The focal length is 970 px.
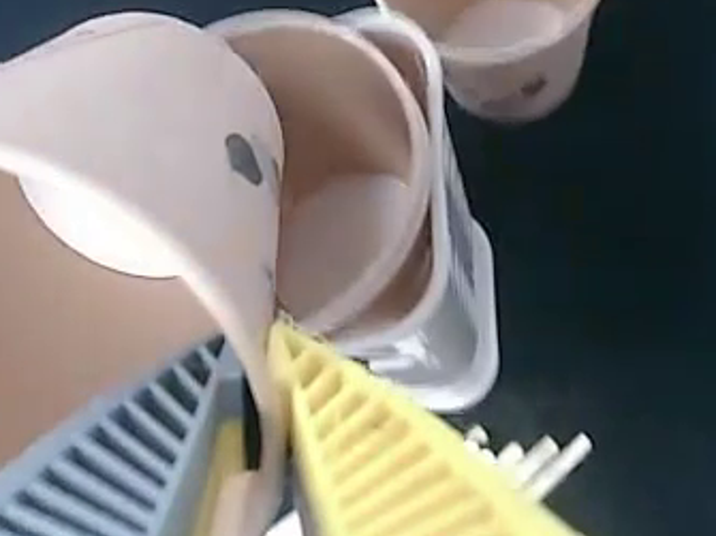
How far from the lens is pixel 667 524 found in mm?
334

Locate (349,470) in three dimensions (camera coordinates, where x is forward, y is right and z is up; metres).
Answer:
(0.105, -0.001, -0.021)

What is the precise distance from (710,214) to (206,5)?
0.222 meters

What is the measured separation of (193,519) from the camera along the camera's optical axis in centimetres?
10.4

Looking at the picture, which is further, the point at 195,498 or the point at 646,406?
the point at 646,406

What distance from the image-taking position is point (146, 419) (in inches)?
4.23

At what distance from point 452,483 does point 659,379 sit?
26.1 cm

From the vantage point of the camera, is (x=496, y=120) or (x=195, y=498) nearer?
(x=195, y=498)

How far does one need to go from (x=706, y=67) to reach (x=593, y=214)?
0.230ft

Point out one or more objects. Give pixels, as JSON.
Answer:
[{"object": "white basket", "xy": [475, 321]}]

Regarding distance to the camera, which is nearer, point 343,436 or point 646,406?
point 343,436

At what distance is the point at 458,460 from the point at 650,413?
0.255 meters

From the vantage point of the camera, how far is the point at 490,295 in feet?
1.170

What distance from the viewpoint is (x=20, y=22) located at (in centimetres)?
43.4

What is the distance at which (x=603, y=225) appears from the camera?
0.359 meters

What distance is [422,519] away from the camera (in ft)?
0.318

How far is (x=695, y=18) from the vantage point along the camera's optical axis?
1.212 ft

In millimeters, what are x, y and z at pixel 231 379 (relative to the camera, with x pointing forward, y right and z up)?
(117, -15, -13)
